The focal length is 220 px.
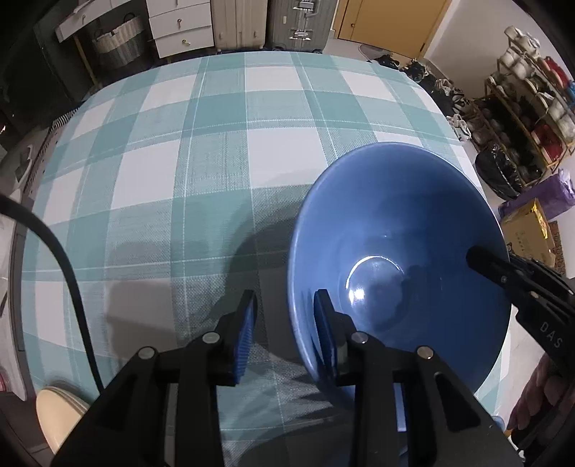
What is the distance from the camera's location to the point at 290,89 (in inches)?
9.36

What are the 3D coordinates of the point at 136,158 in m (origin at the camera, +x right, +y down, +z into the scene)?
(-0.161, -0.086, 0.187)

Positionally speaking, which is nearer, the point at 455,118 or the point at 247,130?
the point at 247,130

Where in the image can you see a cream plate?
[57, 417]

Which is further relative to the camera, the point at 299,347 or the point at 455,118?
the point at 455,118

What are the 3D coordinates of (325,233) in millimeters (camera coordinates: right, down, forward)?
(23, -3, 127)

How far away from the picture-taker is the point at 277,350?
14.9cm

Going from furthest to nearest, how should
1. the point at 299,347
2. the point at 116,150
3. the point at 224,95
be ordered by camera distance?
the point at 224,95 > the point at 116,150 > the point at 299,347

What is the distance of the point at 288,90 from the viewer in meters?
0.236

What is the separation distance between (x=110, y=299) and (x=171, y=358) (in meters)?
0.140

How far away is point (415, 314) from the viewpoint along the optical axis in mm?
157

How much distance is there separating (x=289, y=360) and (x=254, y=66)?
0.363 m

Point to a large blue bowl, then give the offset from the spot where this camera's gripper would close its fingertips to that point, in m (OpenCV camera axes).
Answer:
(398, 248), offset (0.094, -0.027, 0.036)

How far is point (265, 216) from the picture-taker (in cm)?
18.0

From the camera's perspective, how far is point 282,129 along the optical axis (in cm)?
21.2

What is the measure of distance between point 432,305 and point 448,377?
0.414 ft

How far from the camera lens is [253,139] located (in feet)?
0.670

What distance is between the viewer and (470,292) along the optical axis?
129mm

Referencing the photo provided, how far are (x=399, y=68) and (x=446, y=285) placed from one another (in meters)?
1.674
